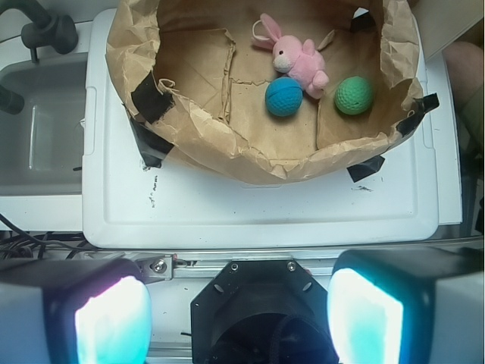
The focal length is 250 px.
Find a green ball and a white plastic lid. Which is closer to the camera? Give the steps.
Green ball: pixel (353, 95), depth ~ 25.3 cm
White plastic lid: pixel (258, 211), depth ~ 27.9 cm
Compare the depths: 25.3 < 27.9
Closer to the camera: green ball
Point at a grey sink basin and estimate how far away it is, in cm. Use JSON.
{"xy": [38, 128], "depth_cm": 34.2}
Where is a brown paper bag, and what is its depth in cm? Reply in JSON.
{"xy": [228, 144], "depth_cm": 16.2}
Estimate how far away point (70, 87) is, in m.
0.335
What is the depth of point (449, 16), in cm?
23.0
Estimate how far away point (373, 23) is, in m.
0.259
